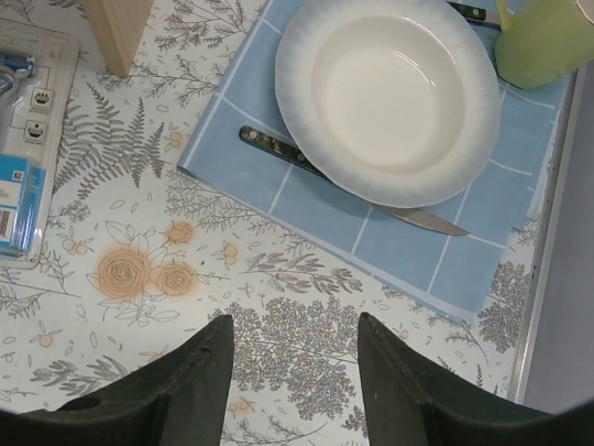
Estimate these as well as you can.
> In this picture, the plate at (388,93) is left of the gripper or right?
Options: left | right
right
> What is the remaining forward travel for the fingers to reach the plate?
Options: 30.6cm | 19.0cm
30.6cm
